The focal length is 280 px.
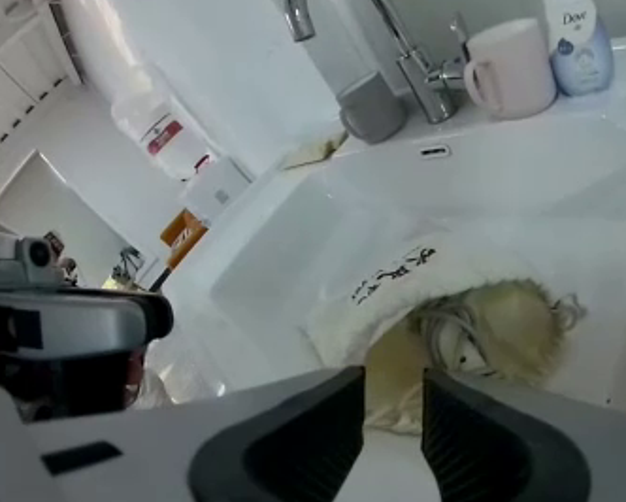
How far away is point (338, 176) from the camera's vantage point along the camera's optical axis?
0.560 meters

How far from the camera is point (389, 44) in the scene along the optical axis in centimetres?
51.9

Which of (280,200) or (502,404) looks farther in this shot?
(280,200)

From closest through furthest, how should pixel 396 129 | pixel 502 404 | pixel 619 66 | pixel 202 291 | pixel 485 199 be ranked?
pixel 502 404
pixel 619 66
pixel 485 199
pixel 396 129
pixel 202 291

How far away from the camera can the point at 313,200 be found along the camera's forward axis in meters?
0.596

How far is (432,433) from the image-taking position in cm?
9.3

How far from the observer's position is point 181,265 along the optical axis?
2.258 ft

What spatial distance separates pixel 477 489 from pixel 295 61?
27.03 inches

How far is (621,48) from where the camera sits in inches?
5.65

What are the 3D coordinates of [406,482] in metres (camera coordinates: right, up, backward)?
(0.071, -0.213, -0.213)

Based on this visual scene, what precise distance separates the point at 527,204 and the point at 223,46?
32.03 inches

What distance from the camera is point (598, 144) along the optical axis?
177mm

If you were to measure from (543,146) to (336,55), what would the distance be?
482 mm

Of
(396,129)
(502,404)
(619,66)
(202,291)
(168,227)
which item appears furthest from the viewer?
(168,227)

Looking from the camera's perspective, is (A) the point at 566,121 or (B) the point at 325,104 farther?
(B) the point at 325,104

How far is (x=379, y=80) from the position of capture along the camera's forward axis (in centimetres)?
37.8

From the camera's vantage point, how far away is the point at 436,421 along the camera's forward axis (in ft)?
0.297

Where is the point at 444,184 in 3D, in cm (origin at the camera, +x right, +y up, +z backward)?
(18.7, 9.9, -37.6)

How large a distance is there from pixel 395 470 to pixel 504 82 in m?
0.404

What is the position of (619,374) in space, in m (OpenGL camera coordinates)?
(0.237, -0.110, -0.136)

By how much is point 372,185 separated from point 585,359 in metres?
0.420

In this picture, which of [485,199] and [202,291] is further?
[202,291]

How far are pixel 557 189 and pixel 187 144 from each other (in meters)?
1.516
